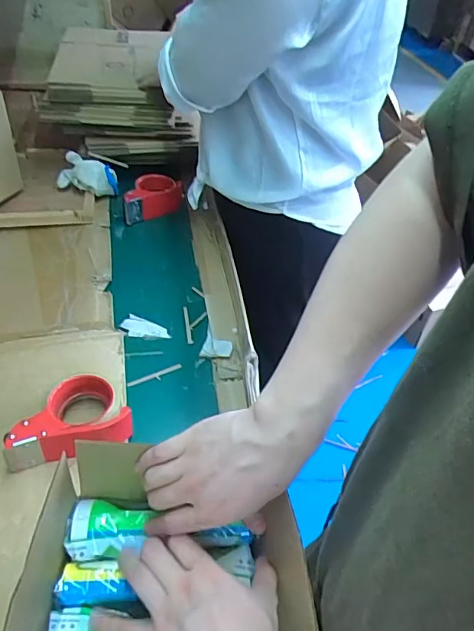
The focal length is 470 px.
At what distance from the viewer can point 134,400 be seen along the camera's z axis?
2.218ft

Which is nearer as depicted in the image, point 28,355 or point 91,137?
point 28,355

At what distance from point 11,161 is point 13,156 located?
0.068 ft

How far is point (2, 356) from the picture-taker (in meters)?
0.69

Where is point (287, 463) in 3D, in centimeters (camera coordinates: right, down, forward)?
(3.7, 10.9, 34.8)

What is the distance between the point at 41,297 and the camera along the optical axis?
31.86 inches

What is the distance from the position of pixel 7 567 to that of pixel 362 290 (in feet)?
1.50

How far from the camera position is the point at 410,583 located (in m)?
0.21

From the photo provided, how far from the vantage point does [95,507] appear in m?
0.43

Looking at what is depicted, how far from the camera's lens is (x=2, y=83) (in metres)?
1.43

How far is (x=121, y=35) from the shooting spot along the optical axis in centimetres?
126.4

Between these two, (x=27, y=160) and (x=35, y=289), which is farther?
(x=27, y=160)

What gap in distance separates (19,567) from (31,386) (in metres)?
0.25

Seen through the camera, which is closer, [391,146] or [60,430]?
[60,430]

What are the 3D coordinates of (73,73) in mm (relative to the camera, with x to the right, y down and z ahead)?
(-411, -607, 1184)

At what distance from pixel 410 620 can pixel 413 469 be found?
6.6 cm

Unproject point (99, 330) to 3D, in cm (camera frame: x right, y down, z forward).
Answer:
(-21.6, 2.3, 73.9)

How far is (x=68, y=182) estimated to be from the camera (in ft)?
3.32

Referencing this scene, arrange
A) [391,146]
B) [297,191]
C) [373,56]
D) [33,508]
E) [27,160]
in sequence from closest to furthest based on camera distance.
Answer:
[33,508]
[373,56]
[297,191]
[27,160]
[391,146]

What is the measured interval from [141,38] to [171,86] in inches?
24.94

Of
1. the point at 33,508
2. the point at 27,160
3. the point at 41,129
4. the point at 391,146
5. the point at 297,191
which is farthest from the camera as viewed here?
the point at 391,146

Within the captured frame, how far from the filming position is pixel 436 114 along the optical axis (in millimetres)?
269

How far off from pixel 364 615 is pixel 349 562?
1.48 inches
